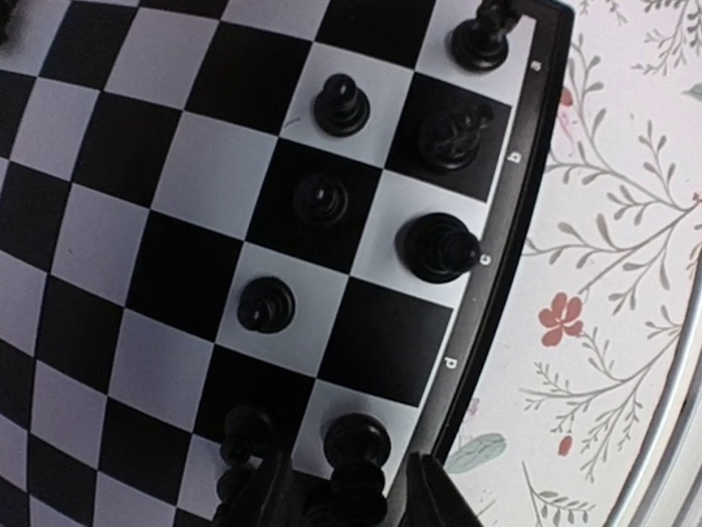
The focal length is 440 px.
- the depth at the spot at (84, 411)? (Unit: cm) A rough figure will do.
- Close to 13 cm.
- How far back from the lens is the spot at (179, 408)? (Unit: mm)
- It's 127 mm away.
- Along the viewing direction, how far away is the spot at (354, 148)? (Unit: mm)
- It's 123 mm away.
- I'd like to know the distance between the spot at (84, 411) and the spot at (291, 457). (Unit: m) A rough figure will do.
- Approximately 0.07 m.
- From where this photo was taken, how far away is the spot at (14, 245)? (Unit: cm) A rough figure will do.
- That's 12 cm.
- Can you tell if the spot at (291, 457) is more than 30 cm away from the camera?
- no
